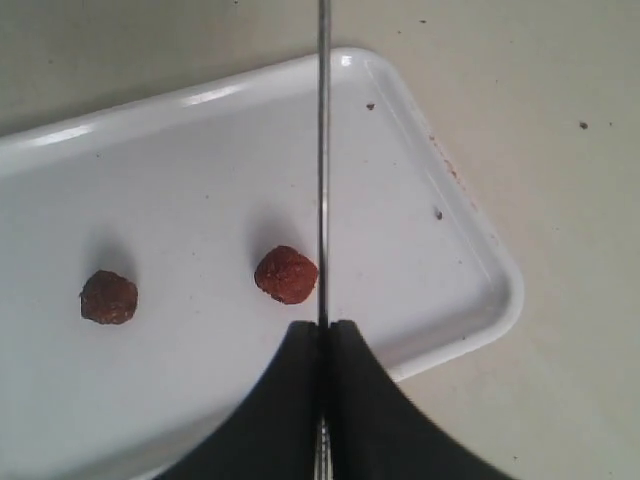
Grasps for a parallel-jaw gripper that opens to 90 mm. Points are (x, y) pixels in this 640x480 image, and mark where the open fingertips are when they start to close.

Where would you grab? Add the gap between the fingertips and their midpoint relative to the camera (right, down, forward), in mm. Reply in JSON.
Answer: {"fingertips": [[70, 340], [149, 267]], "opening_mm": 46, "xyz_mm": [-98, 39, 234]}

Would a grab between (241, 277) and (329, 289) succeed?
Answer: Yes

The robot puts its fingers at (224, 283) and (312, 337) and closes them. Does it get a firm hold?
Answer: No

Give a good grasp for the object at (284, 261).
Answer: [[244, 256], [331, 307]]

